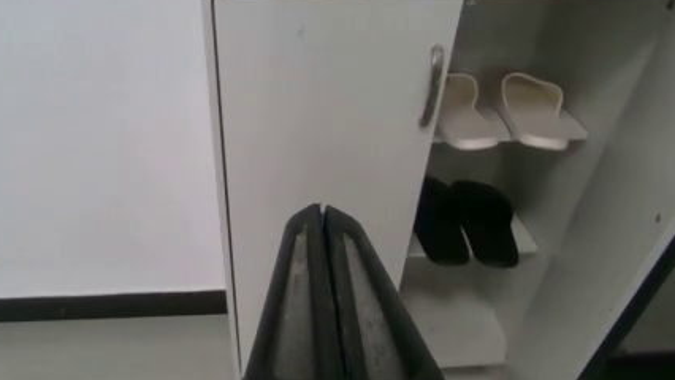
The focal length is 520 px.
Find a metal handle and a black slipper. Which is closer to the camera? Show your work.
Metal handle: at (434, 49), depth ~ 60.1 cm
Black slipper: at (484, 209), depth ~ 98.5 cm
Compare the depths: 60.1 < 98.5
Answer: metal handle
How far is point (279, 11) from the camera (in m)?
0.56
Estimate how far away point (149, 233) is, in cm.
114.7
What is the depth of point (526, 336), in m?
1.00
